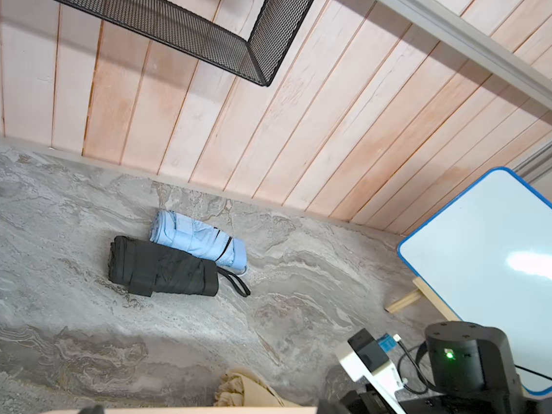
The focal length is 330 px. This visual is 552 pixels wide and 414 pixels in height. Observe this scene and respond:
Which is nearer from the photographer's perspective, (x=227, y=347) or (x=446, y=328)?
(x=446, y=328)

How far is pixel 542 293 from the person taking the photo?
592mm

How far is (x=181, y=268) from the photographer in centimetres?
42.6

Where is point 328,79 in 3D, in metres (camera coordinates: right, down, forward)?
(0.078, -0.191, 0.574)

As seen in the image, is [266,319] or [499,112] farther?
[499,112]

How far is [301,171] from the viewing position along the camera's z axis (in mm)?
693

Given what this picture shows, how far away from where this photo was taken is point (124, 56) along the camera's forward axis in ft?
1.466

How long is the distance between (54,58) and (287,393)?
53.6cm

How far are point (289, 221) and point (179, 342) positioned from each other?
13.74 inches

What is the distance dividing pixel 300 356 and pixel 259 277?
0.129 metres

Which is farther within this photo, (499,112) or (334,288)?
(499,112)

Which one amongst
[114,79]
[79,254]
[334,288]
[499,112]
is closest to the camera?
[79,254]

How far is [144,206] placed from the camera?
50.0cm

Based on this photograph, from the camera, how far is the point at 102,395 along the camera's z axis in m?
0.310

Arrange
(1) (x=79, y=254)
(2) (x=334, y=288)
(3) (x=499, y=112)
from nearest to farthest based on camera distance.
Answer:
(1) (x=79, y=254) < (2) (x=334, y=288) < (3) (x=499, y=112)

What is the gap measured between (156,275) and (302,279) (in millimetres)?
280

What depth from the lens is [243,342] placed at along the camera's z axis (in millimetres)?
447

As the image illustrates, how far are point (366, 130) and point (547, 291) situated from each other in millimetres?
365

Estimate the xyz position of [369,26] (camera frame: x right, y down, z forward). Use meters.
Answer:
(0.129, -0.245, 0.537)

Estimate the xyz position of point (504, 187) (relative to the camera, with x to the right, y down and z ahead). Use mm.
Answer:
(358, -26, 618)

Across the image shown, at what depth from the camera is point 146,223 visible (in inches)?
18.97

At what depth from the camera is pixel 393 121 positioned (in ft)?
2.209

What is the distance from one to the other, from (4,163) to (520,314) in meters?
0.822
